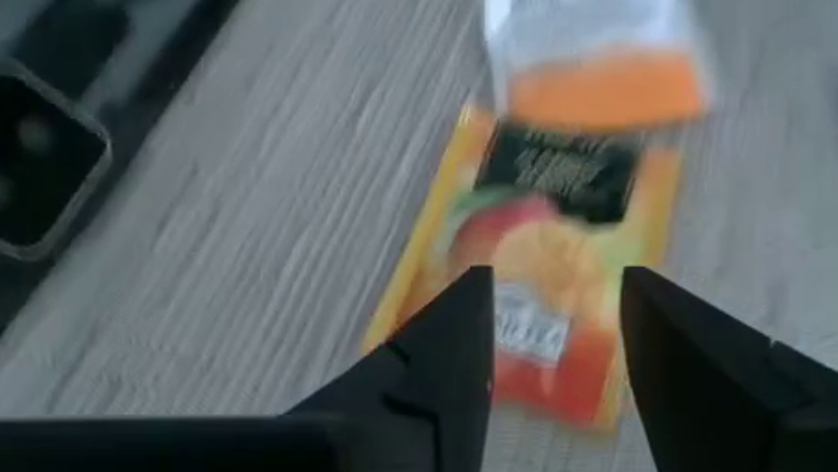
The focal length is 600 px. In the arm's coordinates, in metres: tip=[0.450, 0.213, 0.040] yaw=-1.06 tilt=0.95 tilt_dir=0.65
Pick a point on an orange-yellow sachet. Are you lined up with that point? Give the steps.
Orange-yellow sachet: at (542, 263)
Going straight down, the gripper lands at: (586, 355)
Error right in the image ≈ -0.009 m
Error up in the image ≈ 0.023 m
Image right, in the arm's axes = (cos(yaw), sin(yaw)) = (cos(-1.06), sin(-1.06)) = (0.489, -0.872)
Image up, in the arm's axes = (-sin(yaw), cos(yaw)) = (0.872, 0.489)
Move = error right * image right + error up * image up = -0.009 * (0.489, -0.872) + 0.023 * (0.872, 0.489) = (0.016, 0.019) m
New position = tip + move = (0.450, 0.213) + (0.016, 0.019) = (0.466, 0.232) m
Length of the move = sqrt(0.016^2 + 0.019^2) = 0.025 m
Lined up (within 0.02 m)? 0.025 >= 0.02, so no
